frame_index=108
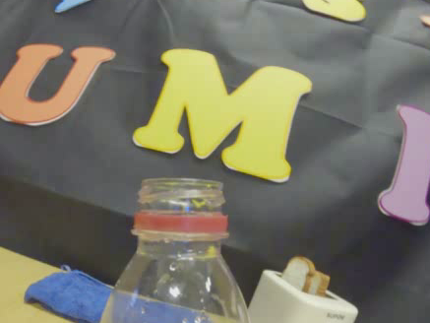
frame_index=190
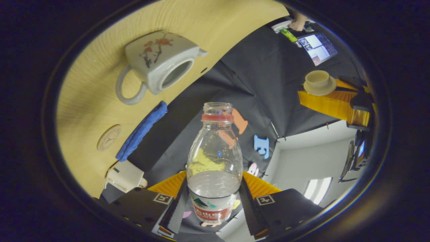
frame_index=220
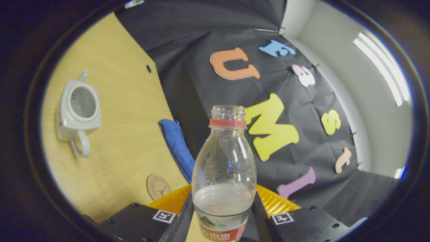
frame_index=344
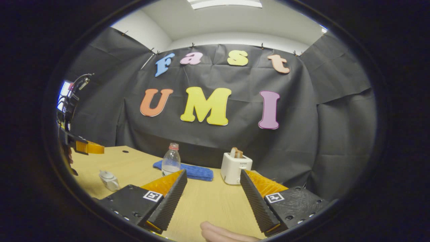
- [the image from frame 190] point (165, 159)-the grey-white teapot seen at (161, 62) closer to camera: grey-white teapot seen at (161, 62)
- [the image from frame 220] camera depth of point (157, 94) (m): 0.63
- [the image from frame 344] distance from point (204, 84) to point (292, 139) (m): 0.86
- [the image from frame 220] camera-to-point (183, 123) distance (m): 0.72
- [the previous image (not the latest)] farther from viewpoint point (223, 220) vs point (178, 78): point (178, 78)
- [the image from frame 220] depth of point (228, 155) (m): 0.10
